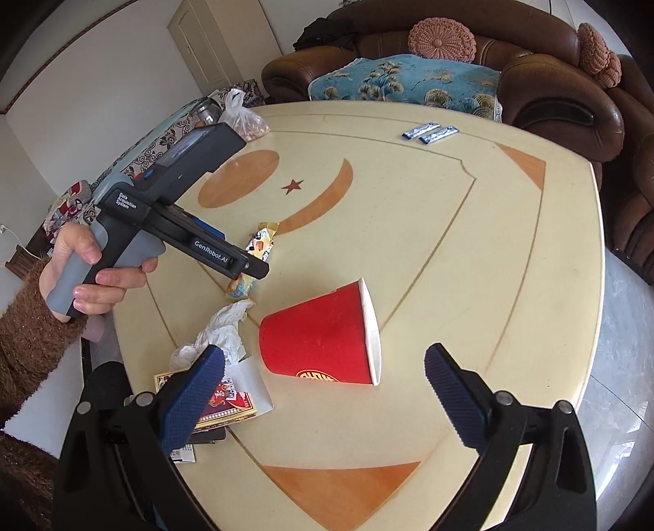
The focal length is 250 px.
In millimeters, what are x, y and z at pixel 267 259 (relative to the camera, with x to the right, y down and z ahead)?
(-70, -21, 308)

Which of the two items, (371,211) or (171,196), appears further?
(371,211)

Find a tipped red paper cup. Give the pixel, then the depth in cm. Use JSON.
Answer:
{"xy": [323, 337], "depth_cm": 17.0}

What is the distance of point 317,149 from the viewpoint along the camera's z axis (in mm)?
437

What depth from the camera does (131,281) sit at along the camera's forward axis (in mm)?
174

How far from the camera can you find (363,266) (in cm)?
26.0

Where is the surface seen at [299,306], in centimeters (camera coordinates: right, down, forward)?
(-1.9, 2.5, 19.8)

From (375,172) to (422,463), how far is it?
360 millimetres

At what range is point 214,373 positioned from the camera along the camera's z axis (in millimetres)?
101

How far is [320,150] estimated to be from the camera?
0.432 m

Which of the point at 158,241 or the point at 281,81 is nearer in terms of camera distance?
the point at 158,241

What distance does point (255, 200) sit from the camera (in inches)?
15.56

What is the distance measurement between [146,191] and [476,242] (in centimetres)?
30.4

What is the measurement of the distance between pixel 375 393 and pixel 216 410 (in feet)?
0.445

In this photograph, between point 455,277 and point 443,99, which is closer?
point 455,277

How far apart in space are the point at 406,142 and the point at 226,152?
12.97 inches

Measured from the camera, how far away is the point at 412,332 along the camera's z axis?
8.16 inches

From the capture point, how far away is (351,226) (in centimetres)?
29.7
